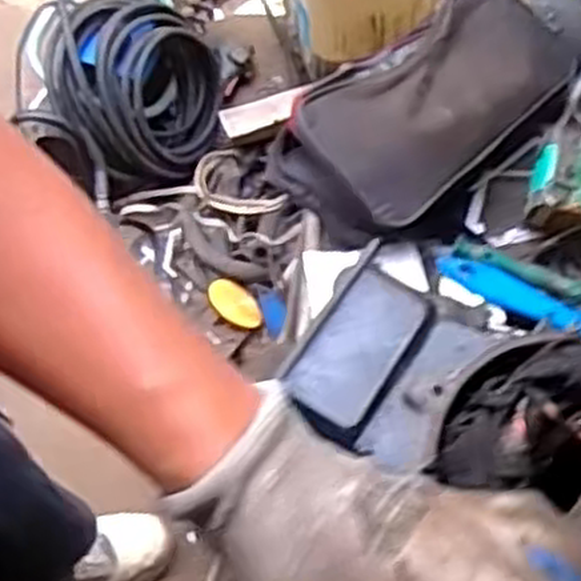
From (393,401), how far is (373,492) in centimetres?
9.0

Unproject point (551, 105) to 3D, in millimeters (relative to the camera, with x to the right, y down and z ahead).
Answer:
(194, -138, 683)

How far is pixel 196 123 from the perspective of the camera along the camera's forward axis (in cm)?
161.6

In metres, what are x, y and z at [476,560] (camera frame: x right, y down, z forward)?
(0.057, 0.083, 0.294)

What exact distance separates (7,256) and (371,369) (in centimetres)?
16.6

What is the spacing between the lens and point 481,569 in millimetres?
292

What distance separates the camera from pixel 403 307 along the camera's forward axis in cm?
42.1

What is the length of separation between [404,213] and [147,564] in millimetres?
818

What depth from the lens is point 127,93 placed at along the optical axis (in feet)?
4.839

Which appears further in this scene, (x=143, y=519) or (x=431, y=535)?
(x=143, y=519)

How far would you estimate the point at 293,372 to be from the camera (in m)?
0.395

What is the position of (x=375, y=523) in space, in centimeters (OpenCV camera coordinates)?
(2.7, 7.4, 30.1)

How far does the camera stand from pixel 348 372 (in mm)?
401

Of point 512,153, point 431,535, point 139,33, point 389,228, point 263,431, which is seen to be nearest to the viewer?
point 431,535

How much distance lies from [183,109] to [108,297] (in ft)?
4.391

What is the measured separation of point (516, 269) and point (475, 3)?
0.205 meters

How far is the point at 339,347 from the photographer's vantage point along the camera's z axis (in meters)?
0.404

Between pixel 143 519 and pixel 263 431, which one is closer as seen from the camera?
pixel 263 431

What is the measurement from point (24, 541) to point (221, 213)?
89.2 cm

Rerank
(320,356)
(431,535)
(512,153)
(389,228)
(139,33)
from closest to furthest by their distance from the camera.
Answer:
1. (431,535)
2. (320,356)
3. (389,228)
4. (512,153)
5. (139,33)

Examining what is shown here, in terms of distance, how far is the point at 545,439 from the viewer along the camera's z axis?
14.97 inches

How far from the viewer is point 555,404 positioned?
375mm
